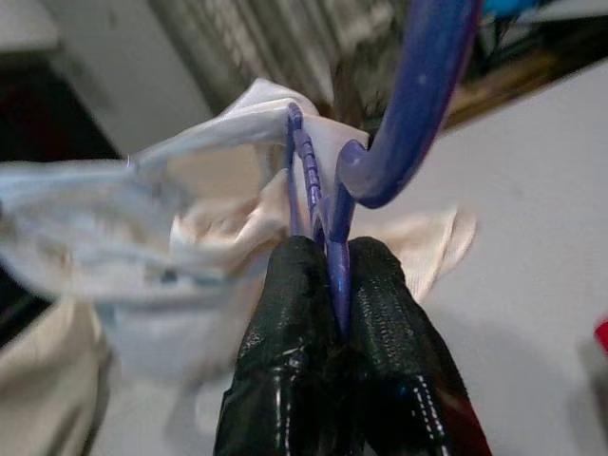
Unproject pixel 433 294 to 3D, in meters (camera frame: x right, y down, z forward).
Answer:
(0.104, 0.056, 0.309)

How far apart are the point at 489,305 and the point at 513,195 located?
0.493ft

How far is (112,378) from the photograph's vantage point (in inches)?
18.16

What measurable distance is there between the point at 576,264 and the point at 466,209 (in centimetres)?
13.7

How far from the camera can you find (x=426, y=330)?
6.4 centimetres

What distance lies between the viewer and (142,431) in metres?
0.348

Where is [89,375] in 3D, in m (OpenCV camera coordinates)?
(-0.242, 0.170, 0.430)

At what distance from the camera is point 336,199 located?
3.03 inches

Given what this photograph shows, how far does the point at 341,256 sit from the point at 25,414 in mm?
442

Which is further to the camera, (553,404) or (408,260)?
(408,260)

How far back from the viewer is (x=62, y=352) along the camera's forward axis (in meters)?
0.450

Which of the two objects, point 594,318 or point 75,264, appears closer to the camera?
point 594,318

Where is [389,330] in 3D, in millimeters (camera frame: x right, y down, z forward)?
(14, 17, 64)

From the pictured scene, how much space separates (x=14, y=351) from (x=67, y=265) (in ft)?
0.742

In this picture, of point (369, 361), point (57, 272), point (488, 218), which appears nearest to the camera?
point (369, 361)

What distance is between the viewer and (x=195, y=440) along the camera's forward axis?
30.1cm

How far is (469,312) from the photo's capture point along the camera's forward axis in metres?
0.274

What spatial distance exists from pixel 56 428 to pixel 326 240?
40.2cm

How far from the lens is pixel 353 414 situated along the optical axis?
0.062 metres

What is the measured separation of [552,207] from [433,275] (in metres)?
0.117

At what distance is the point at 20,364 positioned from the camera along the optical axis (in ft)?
1.371

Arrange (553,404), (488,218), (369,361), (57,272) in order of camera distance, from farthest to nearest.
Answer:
(488,218) → (57,272) → (553,404) → (369,361)

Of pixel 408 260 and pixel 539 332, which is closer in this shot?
pixel 539 332
